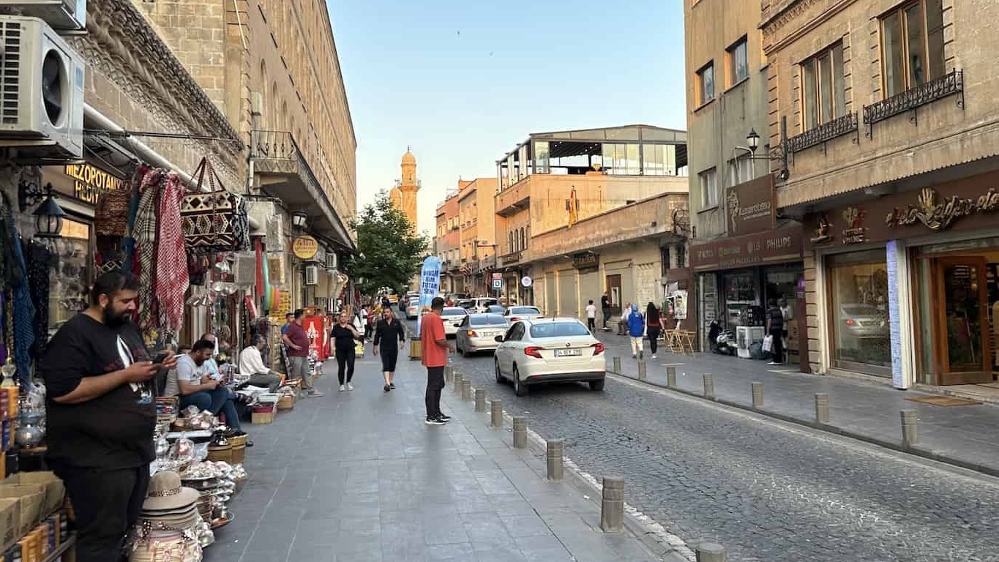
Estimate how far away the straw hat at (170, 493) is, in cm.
525.4
